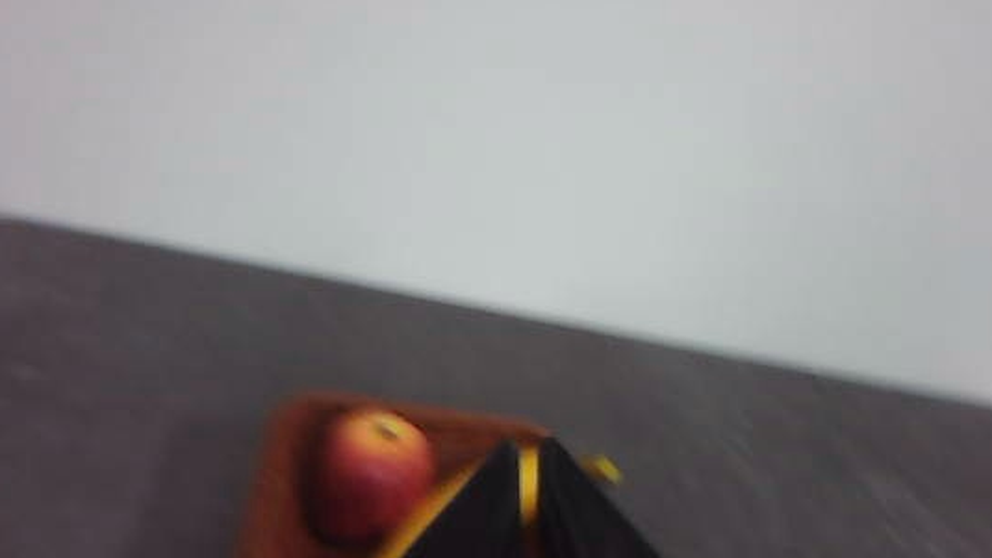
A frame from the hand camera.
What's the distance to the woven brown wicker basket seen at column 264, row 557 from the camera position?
42 centimeters
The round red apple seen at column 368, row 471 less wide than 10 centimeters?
Yes
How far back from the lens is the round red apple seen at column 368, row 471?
47 centimeters
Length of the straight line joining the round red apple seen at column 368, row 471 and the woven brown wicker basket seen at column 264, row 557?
7 centimeters
